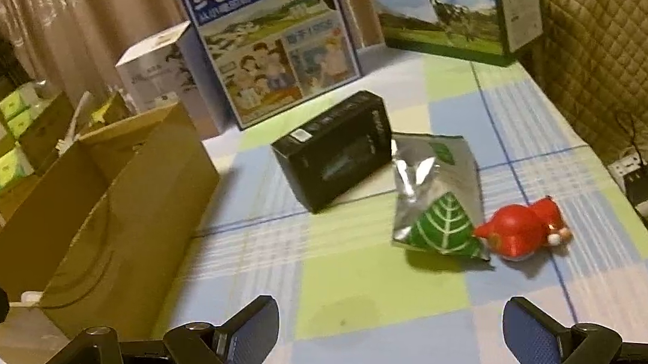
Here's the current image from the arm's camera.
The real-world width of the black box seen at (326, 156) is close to 8.7 cm.
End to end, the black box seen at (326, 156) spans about 13.0 cm.
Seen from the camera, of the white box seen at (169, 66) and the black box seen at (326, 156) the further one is the white box.
